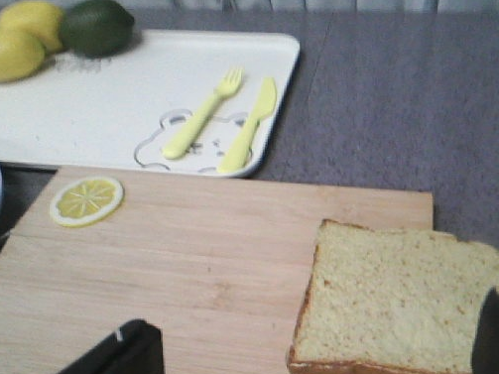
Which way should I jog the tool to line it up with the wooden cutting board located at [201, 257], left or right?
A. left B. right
A.

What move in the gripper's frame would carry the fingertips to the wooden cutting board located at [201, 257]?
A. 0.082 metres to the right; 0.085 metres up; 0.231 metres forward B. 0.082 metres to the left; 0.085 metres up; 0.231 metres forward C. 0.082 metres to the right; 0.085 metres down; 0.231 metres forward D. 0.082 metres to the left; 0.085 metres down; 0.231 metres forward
D.

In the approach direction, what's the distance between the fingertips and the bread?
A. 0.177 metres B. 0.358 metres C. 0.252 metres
A.

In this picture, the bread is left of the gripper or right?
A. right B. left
A.

